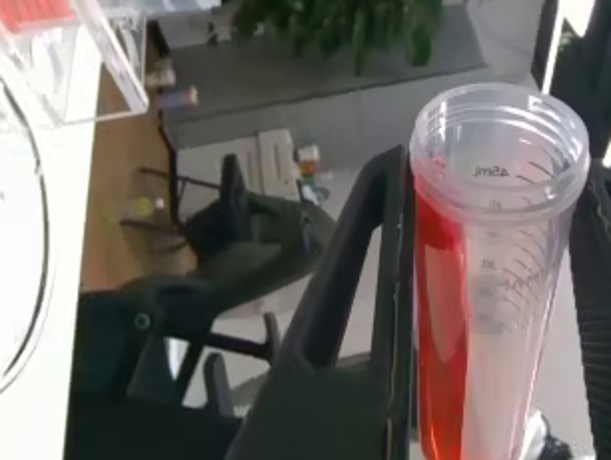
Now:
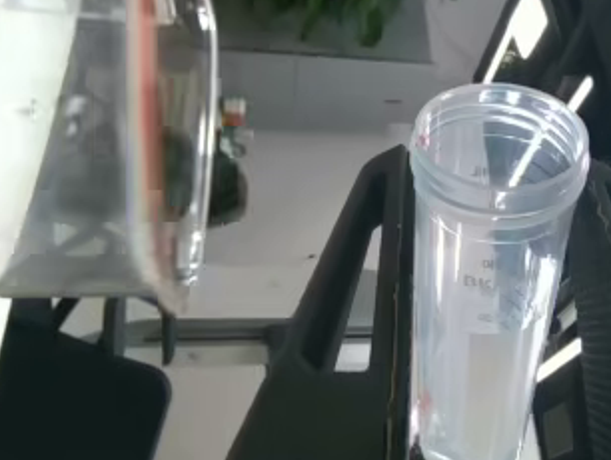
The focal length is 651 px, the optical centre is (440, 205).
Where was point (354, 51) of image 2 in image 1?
[407, 73]
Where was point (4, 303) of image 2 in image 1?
[58, 396]
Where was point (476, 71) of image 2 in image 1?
[533, 62]
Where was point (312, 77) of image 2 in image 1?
[374, 108]
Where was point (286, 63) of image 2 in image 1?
[347, 101]
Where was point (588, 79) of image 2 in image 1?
out of view
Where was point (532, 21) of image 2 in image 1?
out of view
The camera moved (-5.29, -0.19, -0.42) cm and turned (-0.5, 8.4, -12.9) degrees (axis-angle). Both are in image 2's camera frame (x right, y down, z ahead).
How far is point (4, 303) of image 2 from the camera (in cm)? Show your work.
Same point in image 1: (58, 396)
Lens distortion: small
Without the rotation = (58, 396) rotated by (0.5, -8.4, 12.9) degrees = (-120, 299)
Parallax in x = -120 − 4 = -124 px
Pixels from centre = -120 − 440 = -560 px
Depth = (focal length × move right − pixels from centre × move ahead) / parallax = (651 × (-5.29) − (-560) × (-0.42)) / (-124) = (-3443.79 − 235.2) / (-124) = -3678.99 / (-124) = 29.7 cm
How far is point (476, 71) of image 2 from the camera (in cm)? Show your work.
Same point in image 1: (533, 62)
Lens distortion: small
Without the rotation = (533, 62) rotated by (0.5, -8.4, 12.9) degrees = (468, 72)
Parallax in x = 468 − 476 = -8 px, too small to triangulate
Depth ≈ 422.1 cm
